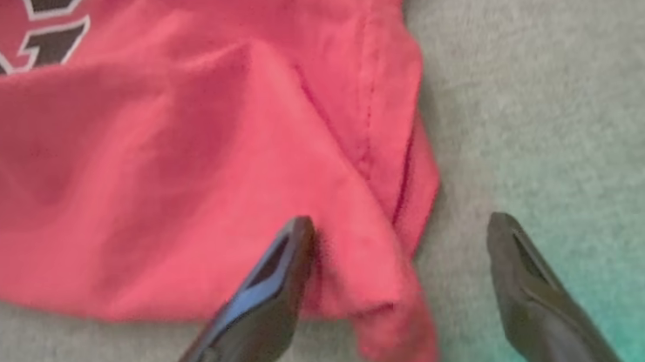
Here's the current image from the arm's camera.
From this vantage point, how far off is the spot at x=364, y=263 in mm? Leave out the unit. 97
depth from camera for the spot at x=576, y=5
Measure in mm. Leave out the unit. 118
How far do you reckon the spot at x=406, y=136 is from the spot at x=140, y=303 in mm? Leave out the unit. 89
